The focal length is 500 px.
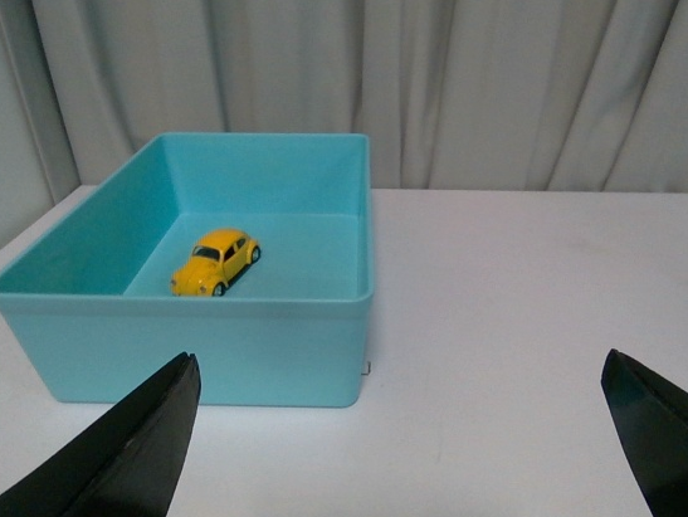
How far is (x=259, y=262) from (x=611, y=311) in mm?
359

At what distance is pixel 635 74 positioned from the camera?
1.904 feet

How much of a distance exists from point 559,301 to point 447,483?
0.248m

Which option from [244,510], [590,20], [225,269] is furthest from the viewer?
[590,20]

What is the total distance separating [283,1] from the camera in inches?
21.21

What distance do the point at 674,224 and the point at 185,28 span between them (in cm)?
64.6

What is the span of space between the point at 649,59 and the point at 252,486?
614 millimetres

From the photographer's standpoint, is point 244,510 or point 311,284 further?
point 311,284

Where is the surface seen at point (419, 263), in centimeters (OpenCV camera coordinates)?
(8.3, 0.5, 55.3)

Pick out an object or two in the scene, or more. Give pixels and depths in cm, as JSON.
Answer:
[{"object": "yellow beetle toy", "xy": [216, 263], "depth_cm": 45.4}, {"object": "teal bin", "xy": [262, 350], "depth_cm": 32.4}]

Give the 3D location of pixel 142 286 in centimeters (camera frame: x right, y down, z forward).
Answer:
(-19.8, 2.7, 49.4)

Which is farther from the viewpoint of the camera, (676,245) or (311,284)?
(676,245)

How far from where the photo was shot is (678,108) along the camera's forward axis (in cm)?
58.2

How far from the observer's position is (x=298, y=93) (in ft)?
1.968

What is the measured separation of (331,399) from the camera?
1.180 ft

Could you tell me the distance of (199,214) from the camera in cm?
62.8

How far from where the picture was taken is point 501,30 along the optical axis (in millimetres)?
540

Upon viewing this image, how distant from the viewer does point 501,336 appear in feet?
1.474
